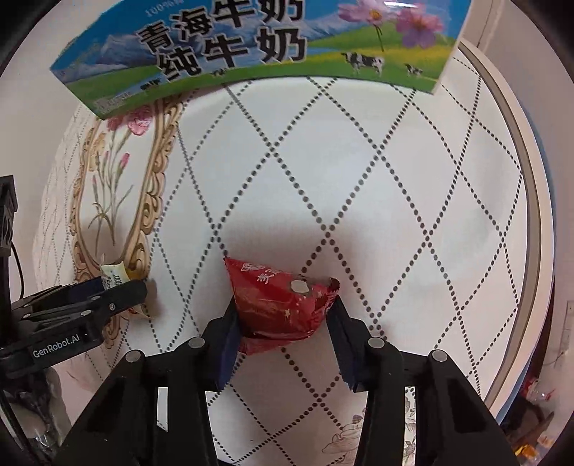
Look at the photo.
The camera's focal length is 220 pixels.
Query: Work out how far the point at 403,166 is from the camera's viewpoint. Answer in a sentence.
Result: The depth is 11.6 centimeters.
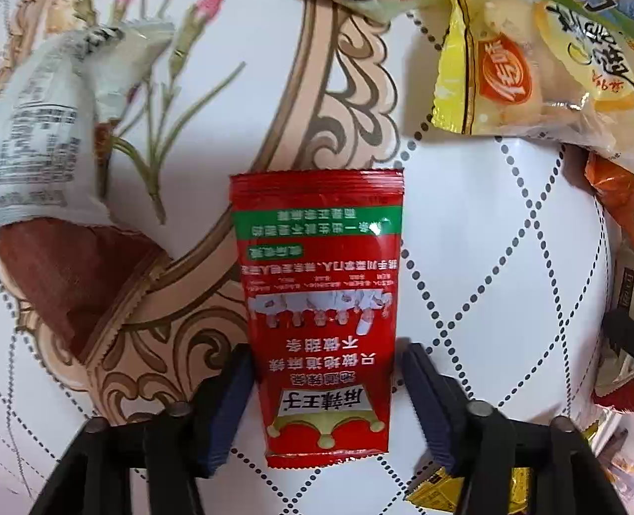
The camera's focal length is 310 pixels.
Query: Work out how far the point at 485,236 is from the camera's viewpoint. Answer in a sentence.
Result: The depth is 10.0 centimeters.
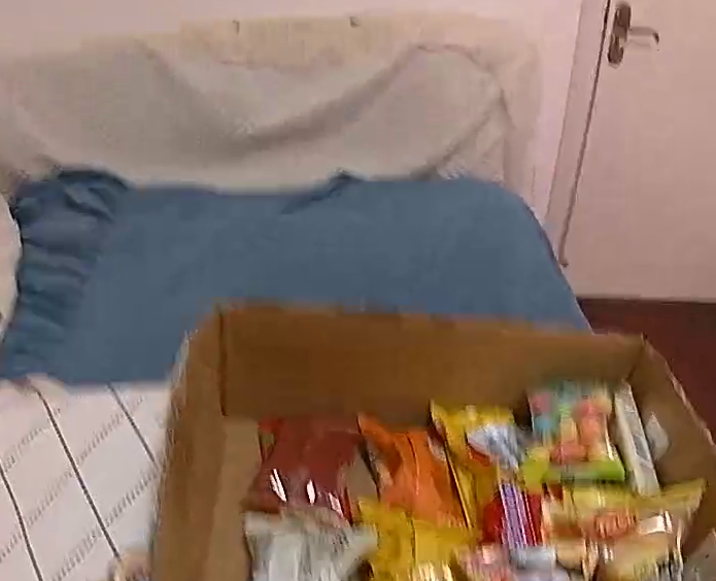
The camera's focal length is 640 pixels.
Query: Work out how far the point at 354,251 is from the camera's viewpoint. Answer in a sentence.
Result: The depth is 136.5 centimeters.
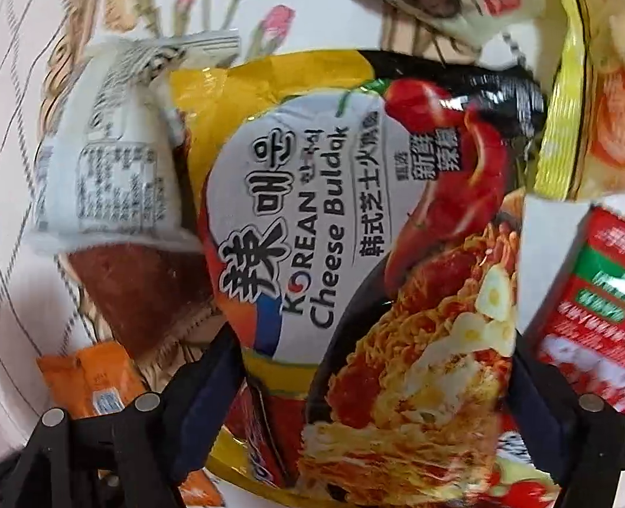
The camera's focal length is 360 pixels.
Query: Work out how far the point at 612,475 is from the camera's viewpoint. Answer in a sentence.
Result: The depth is 3.7 centimeters.
